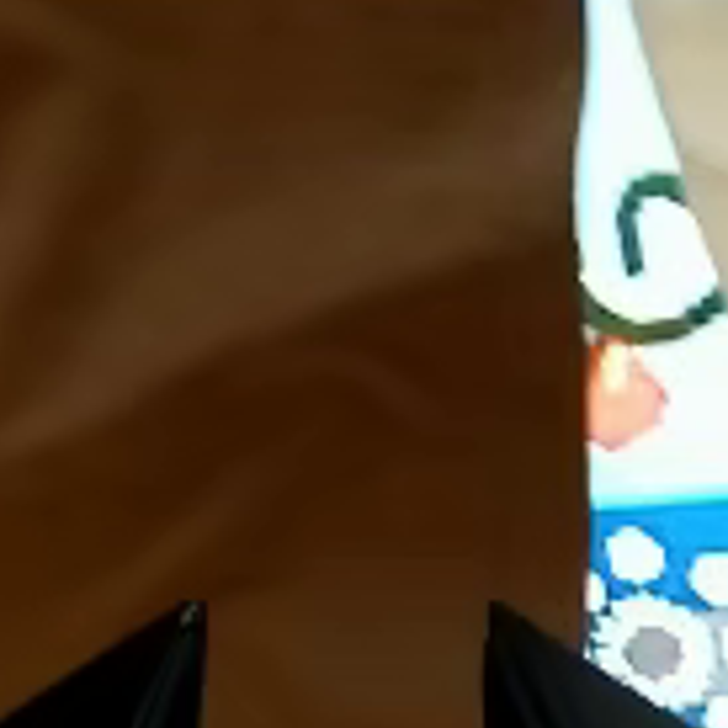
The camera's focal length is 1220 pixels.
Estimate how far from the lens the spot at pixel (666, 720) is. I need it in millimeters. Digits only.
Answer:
126
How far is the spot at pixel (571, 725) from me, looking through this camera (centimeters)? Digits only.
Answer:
12.4
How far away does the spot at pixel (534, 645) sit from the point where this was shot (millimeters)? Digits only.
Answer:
148
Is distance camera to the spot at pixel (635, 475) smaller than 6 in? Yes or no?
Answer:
No
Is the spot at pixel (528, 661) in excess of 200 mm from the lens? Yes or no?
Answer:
No
